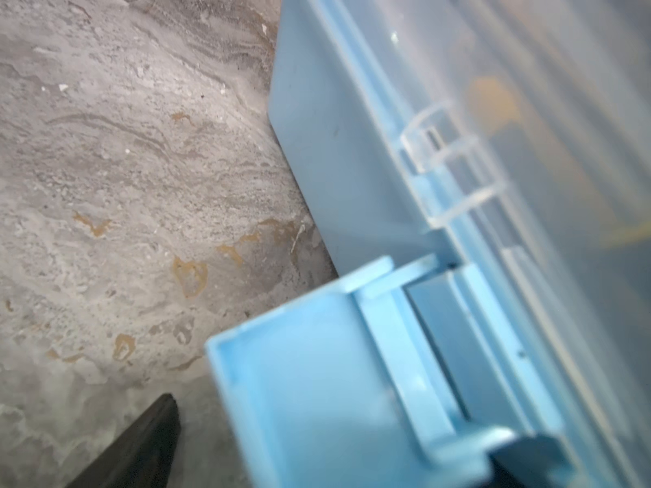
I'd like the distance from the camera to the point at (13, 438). 7.5 centimeters from the camera.
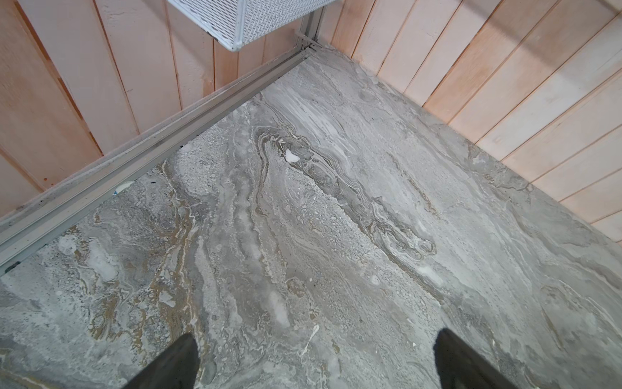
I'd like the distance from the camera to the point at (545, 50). 40.1 centimeters from the camera.
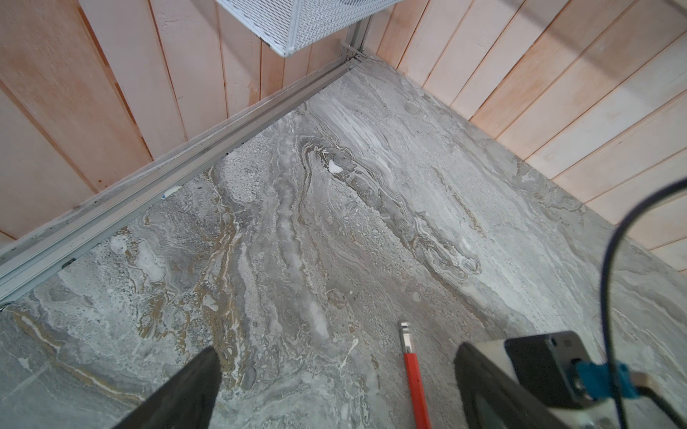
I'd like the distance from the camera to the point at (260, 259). 24.1 centimeters from the camera.
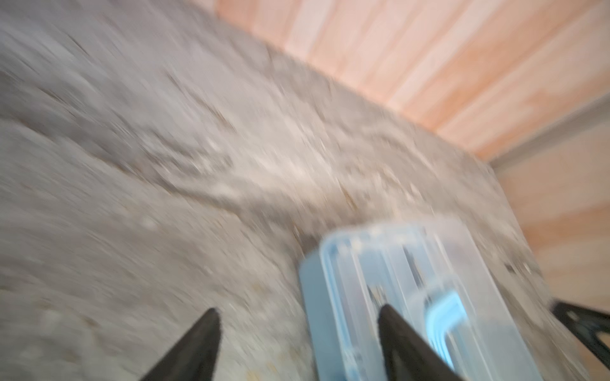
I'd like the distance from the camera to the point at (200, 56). 33.4 centimeters from the camera.
